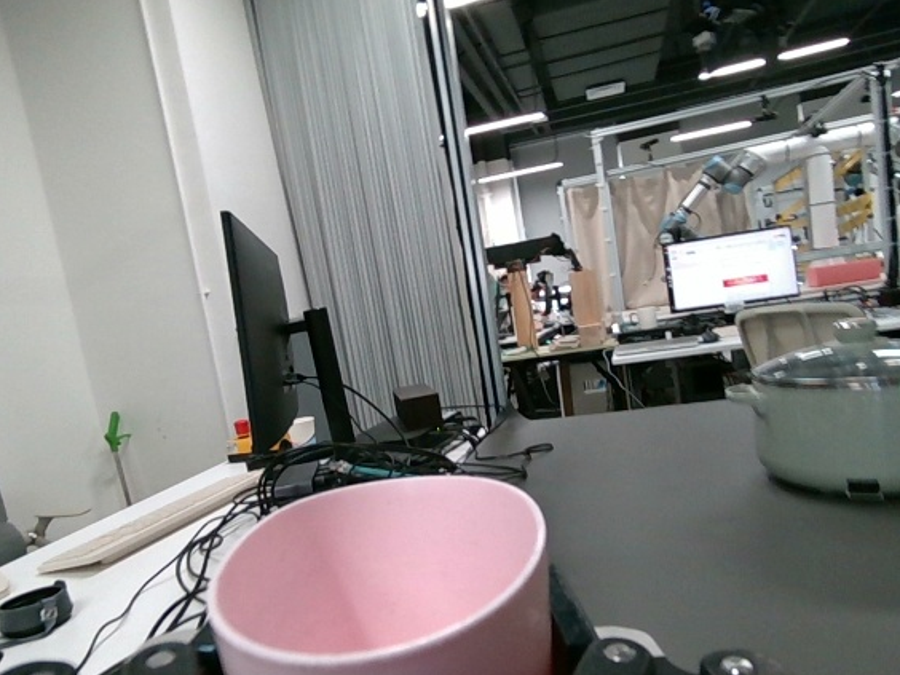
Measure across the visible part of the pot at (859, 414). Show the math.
Actual span ≈ 21.0 cm
Edge pixels: (840, 321), (840, 492)
Span in pixels = 492 − 321 = 171 px
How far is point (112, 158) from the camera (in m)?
2.33
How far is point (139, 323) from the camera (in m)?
2.42
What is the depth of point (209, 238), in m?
2.28
